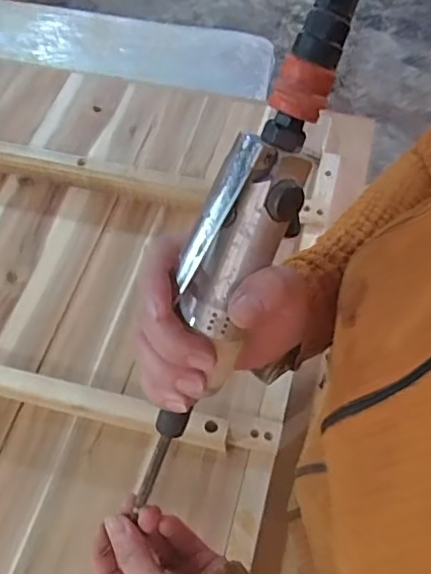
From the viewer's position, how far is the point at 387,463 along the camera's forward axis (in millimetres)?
250

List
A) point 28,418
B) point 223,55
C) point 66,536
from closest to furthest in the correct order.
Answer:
point 66,536 < point 28,418 < point 223,55

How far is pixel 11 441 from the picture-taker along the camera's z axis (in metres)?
0.59

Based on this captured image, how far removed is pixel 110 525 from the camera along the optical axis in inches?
14.75

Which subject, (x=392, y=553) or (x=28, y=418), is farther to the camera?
(x=28, y=418)

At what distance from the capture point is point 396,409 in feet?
0.82

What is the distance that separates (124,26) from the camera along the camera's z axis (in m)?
1.04

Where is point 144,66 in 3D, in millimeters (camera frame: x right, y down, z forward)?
(-118, -367, 992)

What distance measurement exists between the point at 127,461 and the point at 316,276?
30.7 centimetres

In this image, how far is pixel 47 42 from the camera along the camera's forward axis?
104.9cm

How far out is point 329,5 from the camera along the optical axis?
24.9 cm

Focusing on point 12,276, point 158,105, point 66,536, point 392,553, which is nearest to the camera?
point 392,553

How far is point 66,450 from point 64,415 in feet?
0.13

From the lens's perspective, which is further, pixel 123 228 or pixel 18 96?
pixel 18 96

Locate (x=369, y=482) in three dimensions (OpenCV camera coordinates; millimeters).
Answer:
(69, 87, 256)

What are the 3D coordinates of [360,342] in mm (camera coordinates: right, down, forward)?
(74, 28, 295)

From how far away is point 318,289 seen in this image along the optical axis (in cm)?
36.2

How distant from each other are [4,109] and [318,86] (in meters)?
0.72

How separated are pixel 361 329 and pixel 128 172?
1.654 ft

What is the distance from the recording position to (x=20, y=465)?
57.4cm

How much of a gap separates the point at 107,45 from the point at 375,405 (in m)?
0.95

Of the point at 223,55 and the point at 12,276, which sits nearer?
the point at 12,276

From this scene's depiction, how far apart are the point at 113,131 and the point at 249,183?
0.58m
